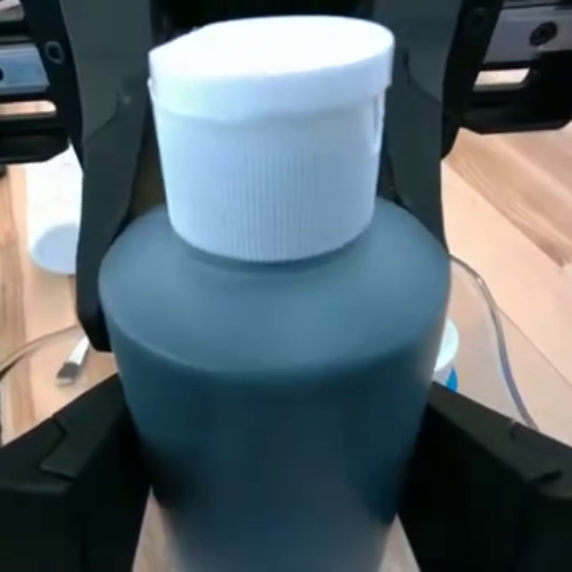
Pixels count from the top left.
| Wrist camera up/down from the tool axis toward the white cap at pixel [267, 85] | up |
